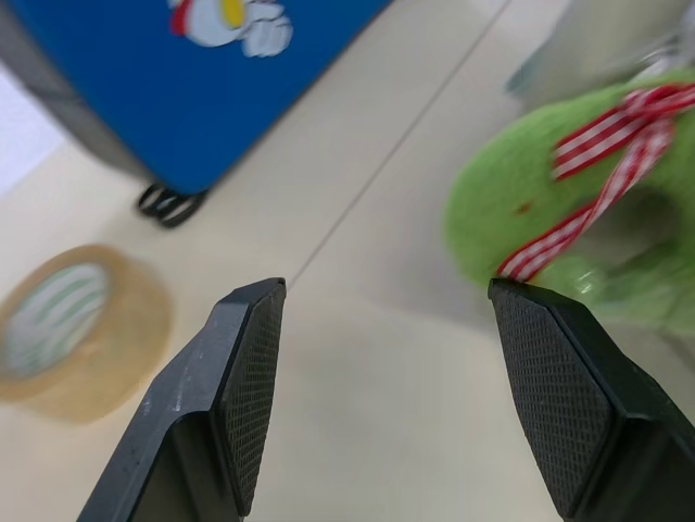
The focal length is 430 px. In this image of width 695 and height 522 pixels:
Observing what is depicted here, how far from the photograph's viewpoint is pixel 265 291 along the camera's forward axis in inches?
3.36

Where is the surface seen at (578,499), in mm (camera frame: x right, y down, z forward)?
(35, 37, 65)

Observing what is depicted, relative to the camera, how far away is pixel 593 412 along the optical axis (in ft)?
0.201

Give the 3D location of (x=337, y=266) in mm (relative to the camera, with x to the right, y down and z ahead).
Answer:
(-6, 3, 262)

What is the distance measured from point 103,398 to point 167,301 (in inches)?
2.77

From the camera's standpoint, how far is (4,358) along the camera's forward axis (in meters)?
0.248

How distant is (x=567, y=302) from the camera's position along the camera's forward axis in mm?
76

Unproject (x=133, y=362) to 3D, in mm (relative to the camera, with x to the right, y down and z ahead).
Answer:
(-129, 61, 255)

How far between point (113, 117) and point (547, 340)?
0.892 feet

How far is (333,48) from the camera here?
373 millimetres

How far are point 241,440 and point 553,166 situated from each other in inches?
3.19

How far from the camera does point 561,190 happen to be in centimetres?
9.1

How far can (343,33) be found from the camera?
1.232 ft

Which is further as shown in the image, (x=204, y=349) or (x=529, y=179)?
(x=529, y=179)

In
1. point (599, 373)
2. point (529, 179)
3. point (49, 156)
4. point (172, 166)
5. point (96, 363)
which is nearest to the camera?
point (599, 373)

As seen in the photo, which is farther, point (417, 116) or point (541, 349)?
point (417, 116)

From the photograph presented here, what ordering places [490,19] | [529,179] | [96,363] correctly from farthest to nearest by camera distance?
[490,19]
[96,363]
[529,179]

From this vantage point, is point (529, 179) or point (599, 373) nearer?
point (599, 373)

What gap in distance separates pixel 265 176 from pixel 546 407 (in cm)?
29.0

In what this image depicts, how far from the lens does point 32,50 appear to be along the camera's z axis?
22.4 centimetres

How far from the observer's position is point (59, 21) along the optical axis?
21.7 centimetres

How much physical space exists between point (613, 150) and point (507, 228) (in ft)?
0.088
